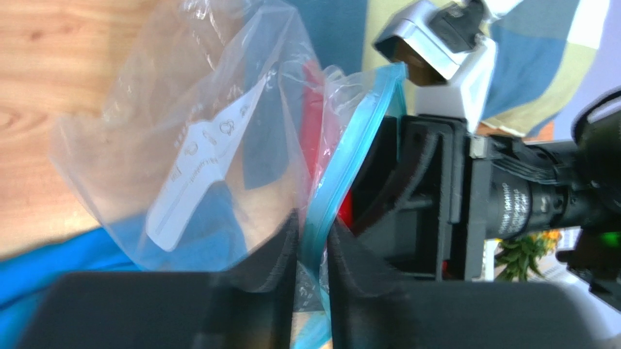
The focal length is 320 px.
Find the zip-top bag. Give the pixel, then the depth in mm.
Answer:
(182, 131), 303 mm

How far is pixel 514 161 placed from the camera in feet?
0.570

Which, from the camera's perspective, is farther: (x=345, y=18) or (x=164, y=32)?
(x=164, y=32)

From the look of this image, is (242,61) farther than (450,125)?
Yes

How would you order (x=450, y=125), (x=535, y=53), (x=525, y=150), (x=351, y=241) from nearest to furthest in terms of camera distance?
(x=351, y=241) < (x=450, y=125) < (x=525, y=150) < (x=535, y=53)

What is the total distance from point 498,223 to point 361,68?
0.172 metres

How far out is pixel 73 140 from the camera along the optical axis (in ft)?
0.884

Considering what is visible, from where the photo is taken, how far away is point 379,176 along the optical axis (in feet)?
0.631

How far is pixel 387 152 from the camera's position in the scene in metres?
0.191

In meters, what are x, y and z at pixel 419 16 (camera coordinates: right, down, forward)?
(0.050, -0.078, 0.151)

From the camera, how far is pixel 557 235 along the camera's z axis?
53.2cm

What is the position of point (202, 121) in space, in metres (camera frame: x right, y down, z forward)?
(-0.108, -0.053, 0.301)

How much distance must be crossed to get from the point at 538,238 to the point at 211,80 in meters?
0.569

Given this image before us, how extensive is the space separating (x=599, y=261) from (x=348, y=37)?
23.2 cm

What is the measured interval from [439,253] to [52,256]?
0.297 metres

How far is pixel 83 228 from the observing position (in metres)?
0.276

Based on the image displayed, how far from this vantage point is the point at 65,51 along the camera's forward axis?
263mm

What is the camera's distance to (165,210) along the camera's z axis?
0.972ft
